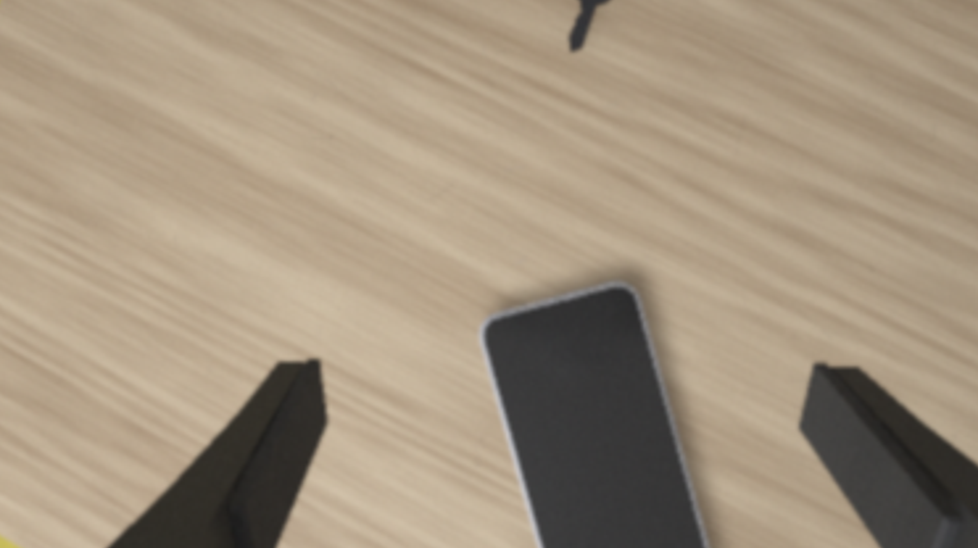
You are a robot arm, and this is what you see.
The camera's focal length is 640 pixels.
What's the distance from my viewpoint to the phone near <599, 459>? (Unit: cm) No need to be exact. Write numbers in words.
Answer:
twenty-eight centimetres
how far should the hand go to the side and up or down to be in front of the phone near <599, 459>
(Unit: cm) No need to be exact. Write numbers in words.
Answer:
three centimetres right / thirteen centimetres down
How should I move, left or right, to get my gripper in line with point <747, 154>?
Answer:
right
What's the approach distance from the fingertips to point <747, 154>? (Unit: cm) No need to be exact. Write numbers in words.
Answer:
eighteen centimetres
